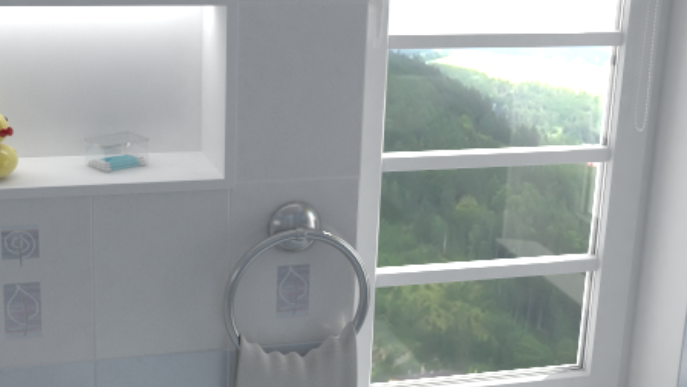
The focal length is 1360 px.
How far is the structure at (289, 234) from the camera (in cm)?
257.9
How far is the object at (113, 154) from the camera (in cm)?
252.6
